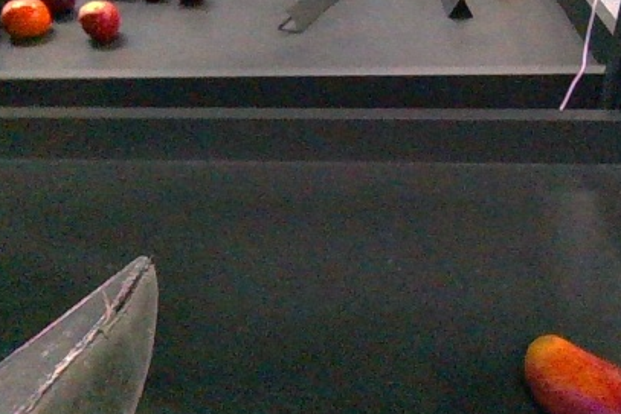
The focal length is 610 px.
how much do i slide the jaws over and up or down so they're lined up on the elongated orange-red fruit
Roughly 7.0 in to the right and 13.2 in down.
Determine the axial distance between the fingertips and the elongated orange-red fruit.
Around 9.3 in forward.
